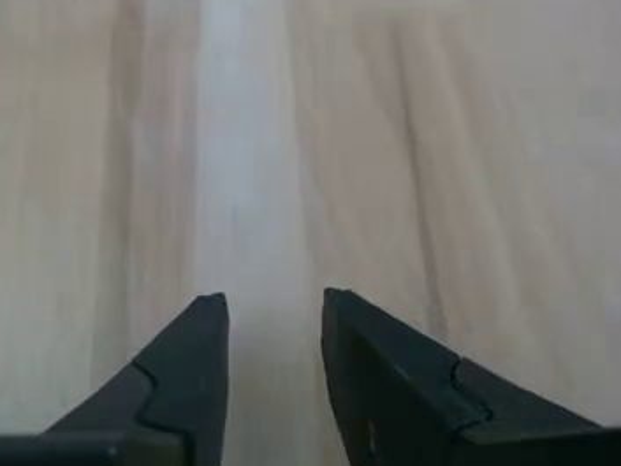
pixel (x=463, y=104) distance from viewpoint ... 14.2 cm.
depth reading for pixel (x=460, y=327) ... 12.4 cm.
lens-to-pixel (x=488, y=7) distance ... 15.3 cm.
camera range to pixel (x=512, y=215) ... 13.3 cm.
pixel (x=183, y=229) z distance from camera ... 12.9 cm.
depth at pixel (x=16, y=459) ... 3.3 cm.
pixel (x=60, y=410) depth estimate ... 11.6 cm.
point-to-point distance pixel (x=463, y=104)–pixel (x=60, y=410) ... 11.5 cm.
